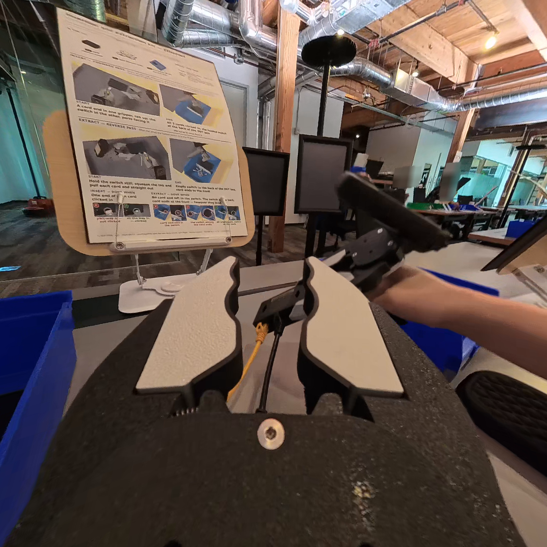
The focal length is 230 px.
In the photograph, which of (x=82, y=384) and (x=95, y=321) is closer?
(x=82, y=384)

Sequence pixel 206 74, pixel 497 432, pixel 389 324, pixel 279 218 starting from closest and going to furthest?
pixel 389 324 → pixel 497 432 → pixel 206 74 → pixel 279 218

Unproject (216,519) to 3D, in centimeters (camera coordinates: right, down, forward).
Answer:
(-1.0, 4.1, 3.9)

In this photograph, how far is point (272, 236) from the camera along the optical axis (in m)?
3.399

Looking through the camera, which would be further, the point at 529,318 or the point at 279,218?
the point at 279,218

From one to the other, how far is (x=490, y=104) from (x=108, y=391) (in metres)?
6.914

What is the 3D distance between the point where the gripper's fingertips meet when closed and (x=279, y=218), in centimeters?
324.5

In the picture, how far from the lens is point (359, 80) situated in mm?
4884

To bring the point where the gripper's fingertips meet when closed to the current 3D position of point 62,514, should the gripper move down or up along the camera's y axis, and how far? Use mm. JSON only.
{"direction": "down", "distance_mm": 48}

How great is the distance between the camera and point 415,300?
9.23 inches

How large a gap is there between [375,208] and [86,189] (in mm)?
436

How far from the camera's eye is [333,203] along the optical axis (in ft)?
3.510

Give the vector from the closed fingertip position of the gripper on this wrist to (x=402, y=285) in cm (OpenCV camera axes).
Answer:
(13.9, 2.1, 10.1)

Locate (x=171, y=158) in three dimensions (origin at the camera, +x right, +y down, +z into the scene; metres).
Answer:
(-0.195, -0.219, 0.439)

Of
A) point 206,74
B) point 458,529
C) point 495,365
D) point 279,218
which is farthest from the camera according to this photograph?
point 279,218

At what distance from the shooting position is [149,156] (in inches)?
16.50

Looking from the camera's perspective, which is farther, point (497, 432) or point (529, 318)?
point (497, 432)

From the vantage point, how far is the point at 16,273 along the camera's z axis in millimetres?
2256

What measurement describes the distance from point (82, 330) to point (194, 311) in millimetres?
428

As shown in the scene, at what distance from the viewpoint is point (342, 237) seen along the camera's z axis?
3051 millimetres

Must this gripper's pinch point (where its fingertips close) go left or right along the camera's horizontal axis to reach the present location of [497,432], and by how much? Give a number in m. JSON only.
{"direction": "right", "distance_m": 0.255}

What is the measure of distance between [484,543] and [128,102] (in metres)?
0.592

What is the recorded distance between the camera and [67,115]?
36.2 centimetres

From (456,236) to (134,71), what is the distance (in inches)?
244.59

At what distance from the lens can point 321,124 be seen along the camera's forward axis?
1.913 meters

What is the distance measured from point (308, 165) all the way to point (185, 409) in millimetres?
1052

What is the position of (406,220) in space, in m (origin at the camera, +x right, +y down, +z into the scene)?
(0.129, -0.052, 0.223)
